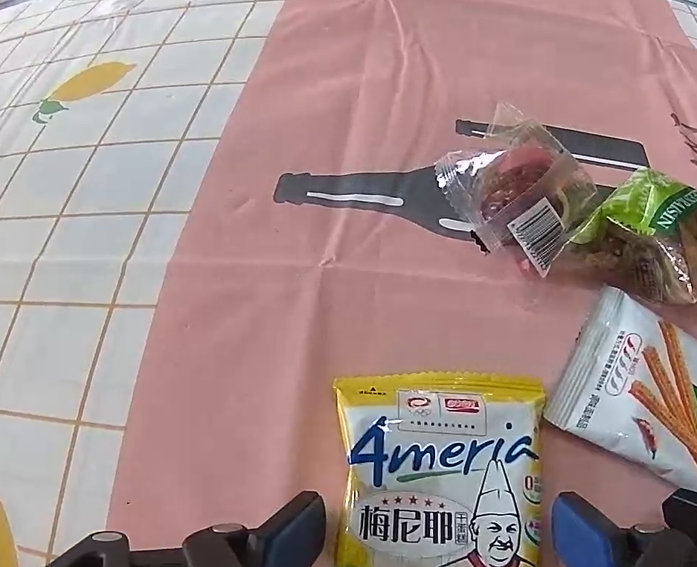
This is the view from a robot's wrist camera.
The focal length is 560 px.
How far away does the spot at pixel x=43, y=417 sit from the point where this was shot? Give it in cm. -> 18.1 cm
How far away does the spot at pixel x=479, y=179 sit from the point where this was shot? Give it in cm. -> 19.8 cm
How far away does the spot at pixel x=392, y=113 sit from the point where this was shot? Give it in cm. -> 26.8 cm
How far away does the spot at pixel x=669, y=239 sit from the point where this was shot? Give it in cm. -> 16.5 cm
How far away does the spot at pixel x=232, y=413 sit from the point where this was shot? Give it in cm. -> 18.0 cm
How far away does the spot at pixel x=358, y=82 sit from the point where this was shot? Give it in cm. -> 28.4 cm
